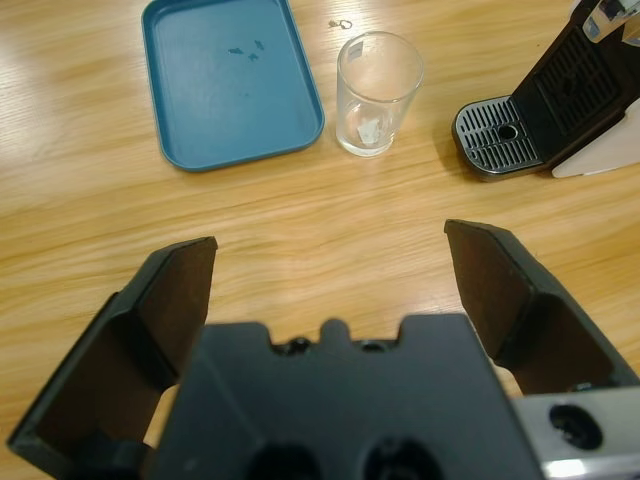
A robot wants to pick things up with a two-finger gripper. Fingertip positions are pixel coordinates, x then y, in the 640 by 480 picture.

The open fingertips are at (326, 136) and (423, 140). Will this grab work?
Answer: No

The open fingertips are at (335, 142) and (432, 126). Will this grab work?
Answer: No

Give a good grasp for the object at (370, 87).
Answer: [[325, 92], [417, 115]]

